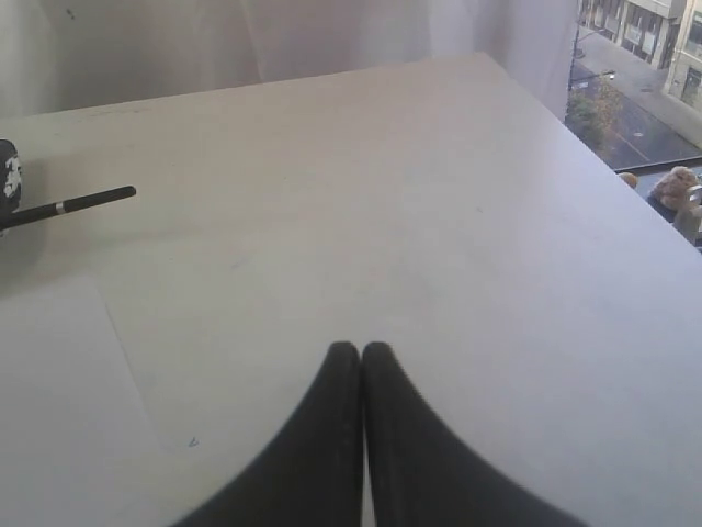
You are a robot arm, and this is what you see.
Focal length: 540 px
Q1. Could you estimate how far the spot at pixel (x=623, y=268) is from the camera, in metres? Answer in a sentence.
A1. The spot at pixel (x=623, y=268) is at a depth of 0.369 m.

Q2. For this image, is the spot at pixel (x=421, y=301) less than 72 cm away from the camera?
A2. yes

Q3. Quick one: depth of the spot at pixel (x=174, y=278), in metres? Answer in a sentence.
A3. Looking through the camera, the spot at pixel (x=174, y=278) is about 0.399 m away.

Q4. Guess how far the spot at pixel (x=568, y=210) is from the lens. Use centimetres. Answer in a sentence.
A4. The spot at pixel (x=568, y=210) appears at a camera distance of 42.7 cm.

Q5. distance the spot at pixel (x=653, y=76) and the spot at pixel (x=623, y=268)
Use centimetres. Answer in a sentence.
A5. The straight-line distance between the spot at pixel (x=653, y=76) and the spot at pixel (x=623, y=268) is 251.9 cm.

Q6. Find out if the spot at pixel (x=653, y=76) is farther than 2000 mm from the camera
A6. yes

